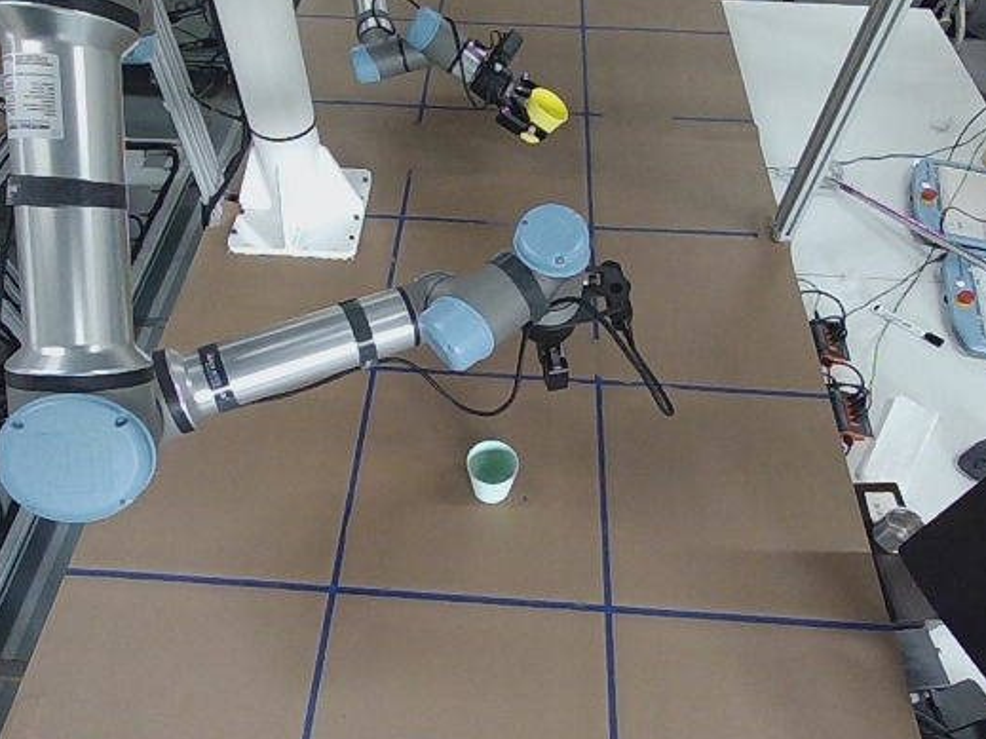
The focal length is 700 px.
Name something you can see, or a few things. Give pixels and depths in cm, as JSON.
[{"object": "black computer mouse", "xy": [979, 456], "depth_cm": 123.2}]
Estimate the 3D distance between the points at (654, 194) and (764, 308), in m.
0.364
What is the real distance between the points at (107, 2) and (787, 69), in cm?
199.8
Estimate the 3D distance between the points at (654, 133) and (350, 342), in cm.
117.2
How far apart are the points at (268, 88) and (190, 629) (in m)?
0.875
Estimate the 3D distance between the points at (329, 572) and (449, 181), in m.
0.915
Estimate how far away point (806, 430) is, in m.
1.178
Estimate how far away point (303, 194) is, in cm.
137.6
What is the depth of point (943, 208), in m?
1.635
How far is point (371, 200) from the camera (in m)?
1.507
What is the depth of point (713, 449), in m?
1.159
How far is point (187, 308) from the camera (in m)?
1.331
